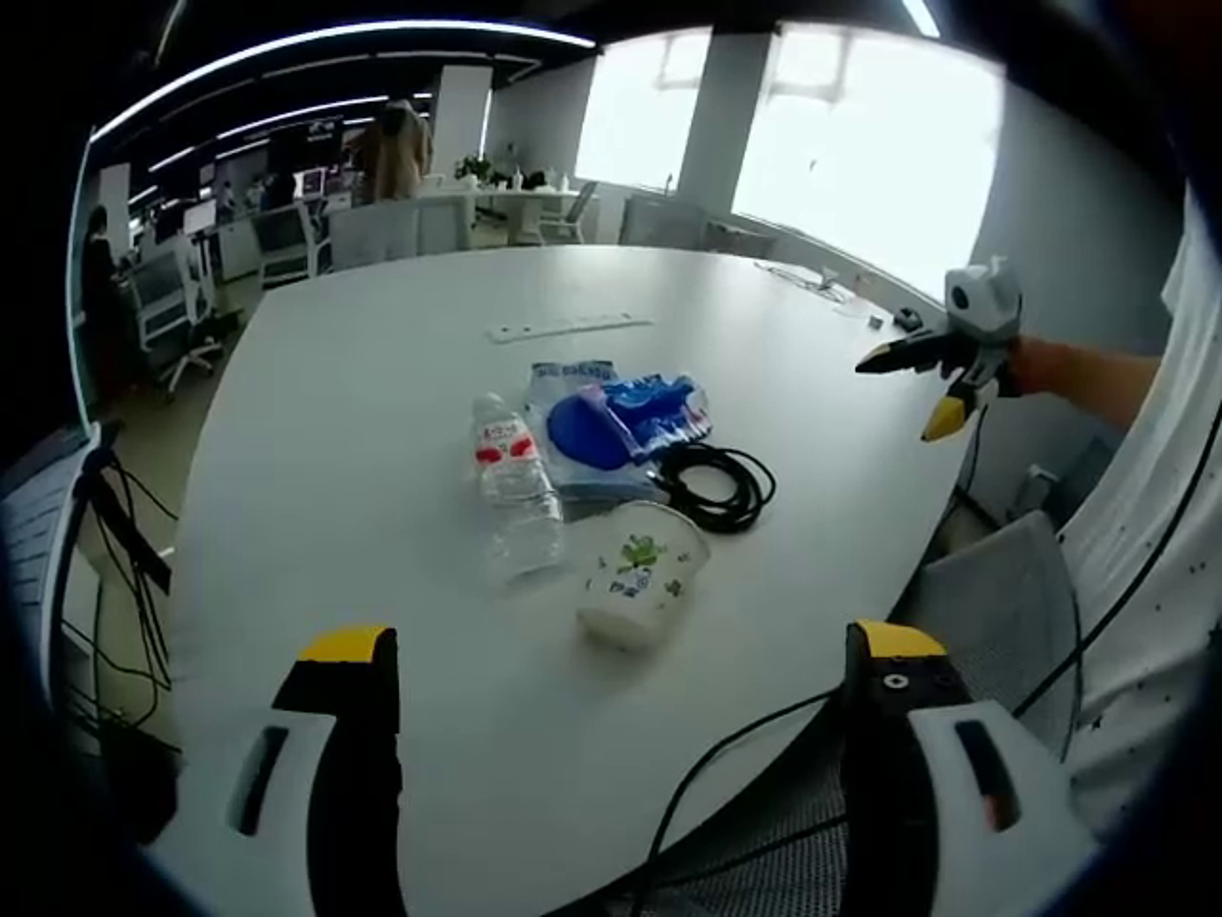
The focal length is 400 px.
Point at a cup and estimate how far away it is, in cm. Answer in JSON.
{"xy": [652, 553], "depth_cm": 24.2}
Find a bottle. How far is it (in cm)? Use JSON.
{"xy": [516, 486], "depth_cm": 27.8}
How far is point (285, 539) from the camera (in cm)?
24.2
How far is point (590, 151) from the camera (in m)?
3.50
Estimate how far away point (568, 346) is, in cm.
56.6
